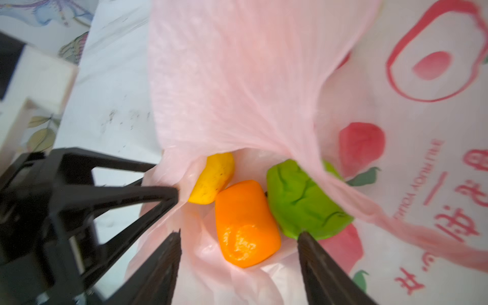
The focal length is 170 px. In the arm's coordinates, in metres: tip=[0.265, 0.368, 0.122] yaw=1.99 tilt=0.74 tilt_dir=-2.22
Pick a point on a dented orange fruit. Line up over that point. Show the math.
Dented orange fruit: pixel (249, 239)
Spot straight below the gripper: (264, 221)
Gap right in the picture: about -0.011 m
Gap up in the picture: about -0.013 m
Picture right, in the arm's axes = (cos(yaw), sin(yaw)) = (cos(1.99), sin(1.99)) = (-0.407, 0.913)
Picture up, in the arm's axes = (-sin(yaw), cos(yaw)) = (-0.913, -0.407)
Move = gap right * picture right + gap up * picture up = -0.011 * (-0.407, 0.913) + (-0.013) * (-0.913, -0.407) = (0.016, -0.005) m
Goal = tip + move = (0.265, 0.368) + (0.016, -0.005) = (0.281, 0.363) m
Distance to move = sqrt(0.016^2 + (-0.005)^2) = 0.017 m
Lined up to begin with (within 0.02 m)? 0.017 < 0.02, so yes
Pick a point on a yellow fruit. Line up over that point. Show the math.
Yellow fruit: pixel (216, 176)
Spot straight below the gripper: (264, 221)
Gap right in the picture: about -0.050 m
Gap up in the picture: about 0.035 m
Picture right, in the arm's axes = (cos(yaw), sin(yaw)) = (cos(1.99), sin(1.99)) = (-0.407, 0.913)
Picture up, in the arm's axes = (-sin(yaw), cos(yaw)) = (-0.913, -0.407)
Move = gap right * picture right + gap up * picture up = -0.050 * (-0.407, 0.913) + 0.035 * (-0.913, -0.407) = (-0.012, -0.060) m
Goal = tip + move = (0.265, 0.368) + (-0.012, -0.060) = (0.253, 0.308) m
Distance to move = sqrt((-0.012)^2 + (-0.060)^2) = 0.061 m
Lined up to begin with (within 0.02 m)? 0.061 >= 0.02, so no
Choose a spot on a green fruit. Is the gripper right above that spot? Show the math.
Green fruit: pixel (304, 210)
Spot straight below the gripper: (264, 221)
Gap right in the picture: about 0.032 m
Gap up in the picture: about 0.012 m
Picture right, in the arm's axes = (cos(yaw), sin(yaw)) = (cos(1.99), sin(1.99)) = (-0.407, 0.913)
Picture up, in the arm's axes = (-sin(yaw), cos(yaw)) = (-0.913, -0.407)
Move = gap right * picture right + gap up * picture up = 0.032 * (-0.407, 0.913) + 0.012 * (-0.913, -0.407) = (-0.024, 0.024) m
Goal = tip + move = (0.265, 0.368) + (-0.024, 0.024) = (0.241, 0.392) m
Distance to move = sqrt((-0.024)^2 + 0.024^2) = 0.034 m
Lined up (within 0.02 m)? 0.034 >= 0.02, so no
